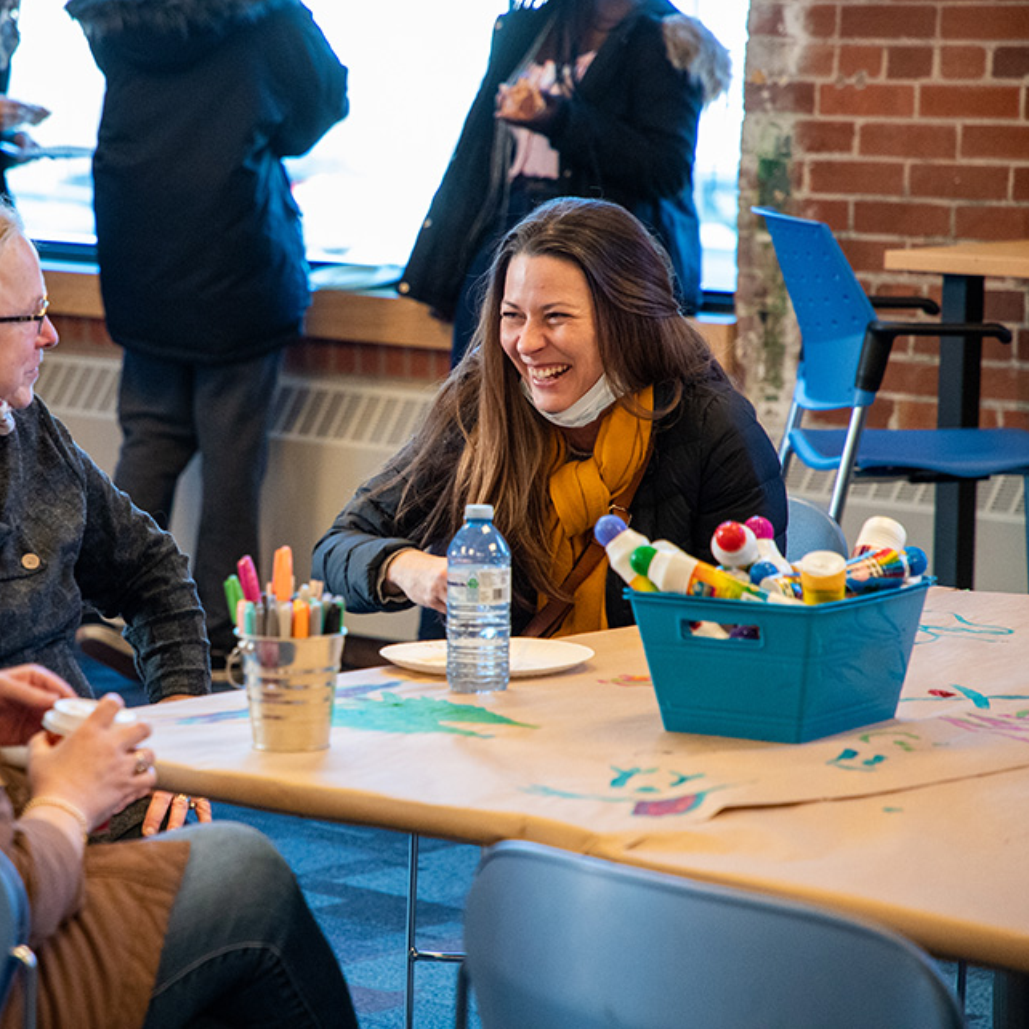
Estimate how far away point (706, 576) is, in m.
3.375
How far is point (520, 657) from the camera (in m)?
3.694
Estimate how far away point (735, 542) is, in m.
3.398
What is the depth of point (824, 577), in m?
3.361
